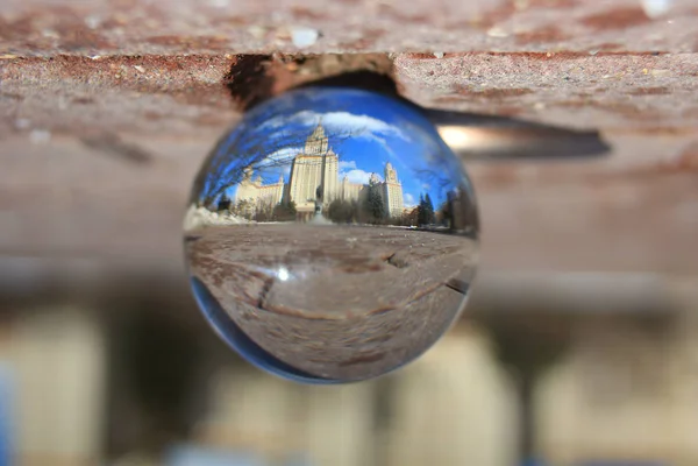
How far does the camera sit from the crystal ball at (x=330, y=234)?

0.228 metres

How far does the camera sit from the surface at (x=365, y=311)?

0.233 metres

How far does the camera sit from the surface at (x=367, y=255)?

0.230 metres

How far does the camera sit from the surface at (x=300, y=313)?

0.232 metres

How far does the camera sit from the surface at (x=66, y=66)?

0.231 metres

